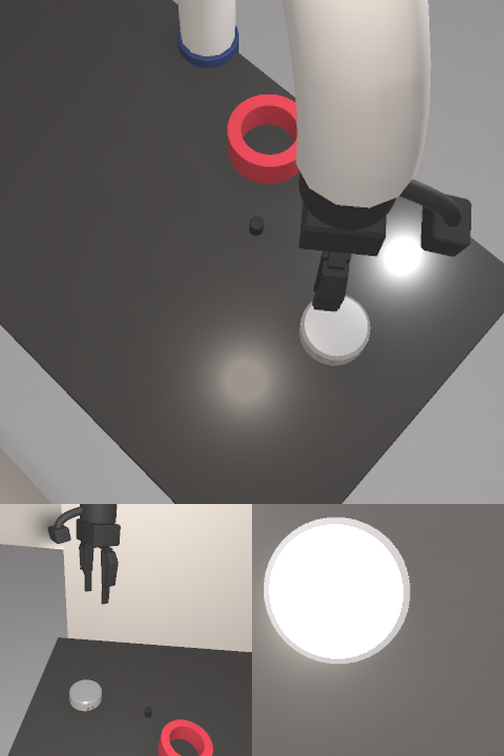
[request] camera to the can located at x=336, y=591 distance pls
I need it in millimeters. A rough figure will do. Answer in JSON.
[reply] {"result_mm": 375}
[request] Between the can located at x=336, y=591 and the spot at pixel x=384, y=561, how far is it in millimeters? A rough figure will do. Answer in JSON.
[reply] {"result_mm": 32}
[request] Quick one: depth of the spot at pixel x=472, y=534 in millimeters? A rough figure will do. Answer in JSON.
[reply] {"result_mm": 402}
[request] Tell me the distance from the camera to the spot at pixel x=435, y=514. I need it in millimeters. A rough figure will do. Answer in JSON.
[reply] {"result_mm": 401}
